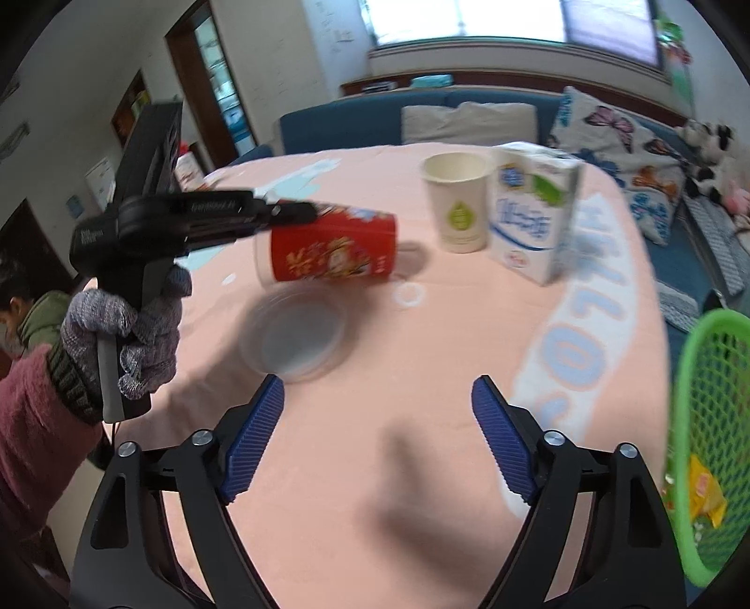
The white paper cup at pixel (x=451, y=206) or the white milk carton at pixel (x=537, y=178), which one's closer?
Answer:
the white milk carton
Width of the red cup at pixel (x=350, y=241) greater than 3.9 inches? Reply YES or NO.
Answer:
NO
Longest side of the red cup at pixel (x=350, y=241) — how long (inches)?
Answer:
4.7 inches
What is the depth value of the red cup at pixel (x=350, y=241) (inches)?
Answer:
9.0 inches
